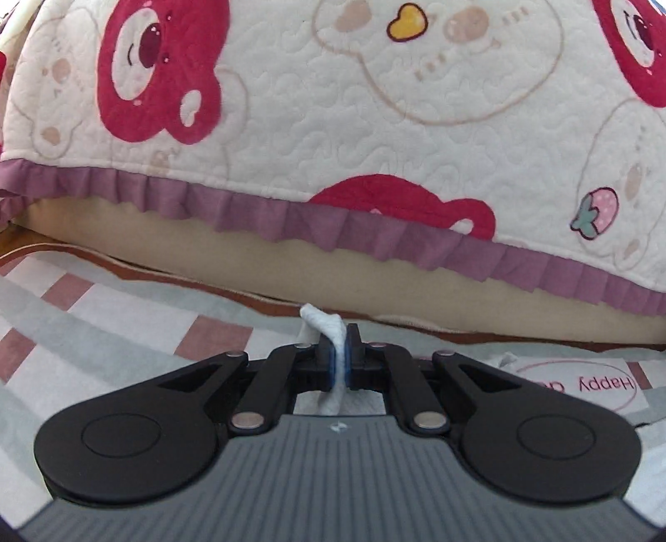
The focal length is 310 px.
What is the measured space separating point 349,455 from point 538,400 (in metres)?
0.048

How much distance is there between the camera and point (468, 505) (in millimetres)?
35

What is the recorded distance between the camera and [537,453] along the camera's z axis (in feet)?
0.140

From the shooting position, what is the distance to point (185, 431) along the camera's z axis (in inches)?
2.04

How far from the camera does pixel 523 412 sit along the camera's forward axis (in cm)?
5.6

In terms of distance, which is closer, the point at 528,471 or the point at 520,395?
the point at 528,471

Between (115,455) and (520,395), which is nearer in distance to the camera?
(115,455)

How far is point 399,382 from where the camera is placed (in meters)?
0.078

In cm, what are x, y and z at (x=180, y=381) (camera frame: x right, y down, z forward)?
(-4.4, 3.2, 7.6)

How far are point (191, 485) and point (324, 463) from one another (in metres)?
0.024

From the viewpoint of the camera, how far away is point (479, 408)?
0.060 m

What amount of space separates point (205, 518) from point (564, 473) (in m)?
0.063

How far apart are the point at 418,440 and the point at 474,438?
1.2 centimetres

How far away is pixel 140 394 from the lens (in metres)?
0.062

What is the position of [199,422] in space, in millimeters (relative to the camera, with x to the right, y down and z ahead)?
(-29, 33, 56)

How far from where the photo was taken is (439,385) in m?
0.085

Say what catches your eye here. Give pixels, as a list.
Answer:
- quilted bear-print cover (375, 125)
